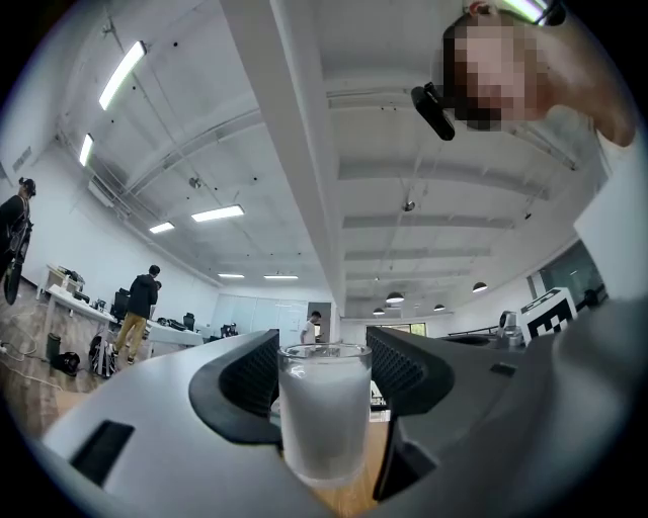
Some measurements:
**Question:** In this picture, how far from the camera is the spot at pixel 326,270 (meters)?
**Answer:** about 2.48m

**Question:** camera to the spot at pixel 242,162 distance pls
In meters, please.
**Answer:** about 2.35m

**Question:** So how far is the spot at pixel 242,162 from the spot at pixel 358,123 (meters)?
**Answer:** about 2.07m

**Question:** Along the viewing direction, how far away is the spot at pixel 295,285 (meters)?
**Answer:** about 6.35m

